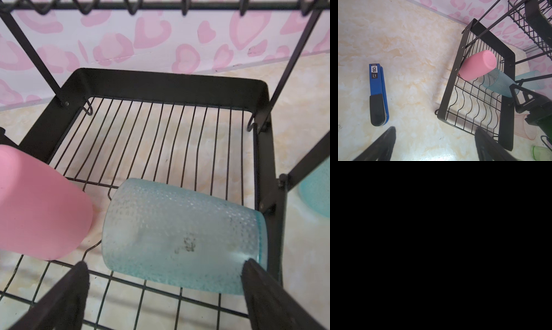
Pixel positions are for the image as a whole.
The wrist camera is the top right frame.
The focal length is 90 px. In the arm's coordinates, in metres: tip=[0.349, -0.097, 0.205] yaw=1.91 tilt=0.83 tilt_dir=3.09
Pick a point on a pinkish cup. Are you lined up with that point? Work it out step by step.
Pinkish cup: at (523, 127)
Going straight down, the gripper lands at: (408, 117)
Offset right in the picture ≈ 0.389 m
Offset up in the picture ≈ -0.037 m
Picture right, in the arm's axes = (cos(yaw), sin(yaw)) = (cos(1.91), sin(1.91)) = (-0.333, 0.943)
Picture up, in the arm's axes = (-sin(yaw), cos(yaw)) = (-0.943, -0.333)
Move = offset right × picture right + offset up × picture up = 0.389 × (-0.333, 0.943) + (-0.037) × (-0.943, -0.333) = (-0.095, 0.379) m
New position = tip + move = (0.349, -0.097) + (-0.095, 0.379) = (0.254, 0.282) m
Distance to move = √((-0.095)² + 0.379²) = 0.391 m
Lined up (within 0.02 m)? 0.391 ≥ 0.02, so no
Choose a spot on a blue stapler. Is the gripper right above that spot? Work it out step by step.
Blue stapler: at (379, 94)
Going straight down, the gripper lands at: (408, 117)
Offset right in the picture ≈ -0.076 m
Offset up in the picture ≈ 0.052 m
Picture right, in the arm's axes = (cos(yaw), sin(yaw)) = (cos(1.91), sin(1.91)) = (-0.333, 0.943)
Picture up, in the arm's axes = (-sin(yaw), cos(yaw)) = (-0.943, -0.333)
Move = offset right × picture right + offset up × picture up = -0.076 × (-0.333, 0.943) + 0.052 × (-0.943, -0.333) = (-0.024, -0.089) m
New position = tip + move = (0.349, -0.097) + (-0.024, -0.089) = (0.325, -0.186) m
Distance to move = √((-0.024)² + (-0.089)²) = 0.092 m
Lined up (within 0.02 m)? 0.092 ≥ 0.02, so no
